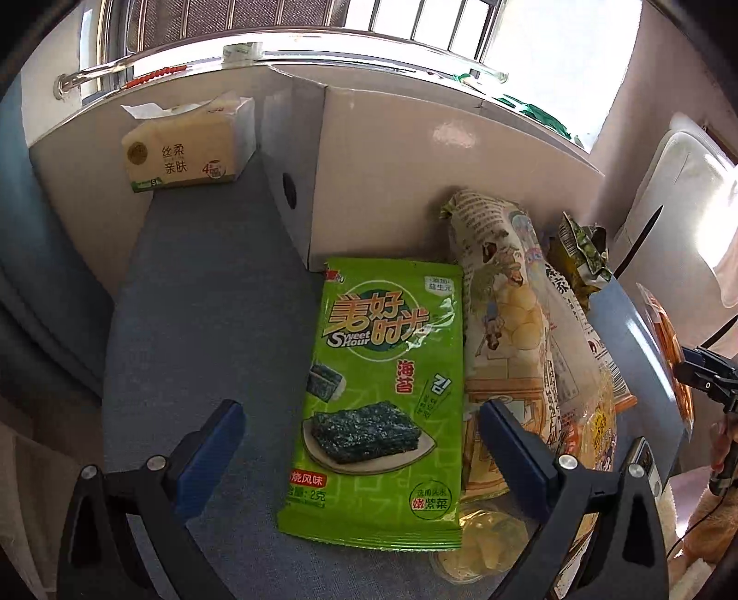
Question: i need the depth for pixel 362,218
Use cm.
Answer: 16.2

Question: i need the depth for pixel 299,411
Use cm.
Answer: 13.3

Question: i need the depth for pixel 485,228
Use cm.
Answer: 13.6

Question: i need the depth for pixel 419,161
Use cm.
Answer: 13.7

